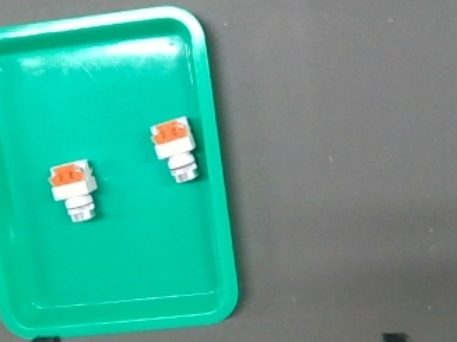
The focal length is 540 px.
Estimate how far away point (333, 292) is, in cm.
59.3
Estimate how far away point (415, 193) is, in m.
0.572
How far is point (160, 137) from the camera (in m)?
0.548
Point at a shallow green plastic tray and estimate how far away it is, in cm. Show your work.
Position in the image: (53, 91)
Endpoints: (74, 19), (114, 330)
Size in pixels = sqrt((114 - 74)^2 + (330 - 19)^2) = 314 px
Real size: about 33.2 cm
Depth = focal length * real size / size in pixels = 540 * 33.2 / 314 = 57.1 cm
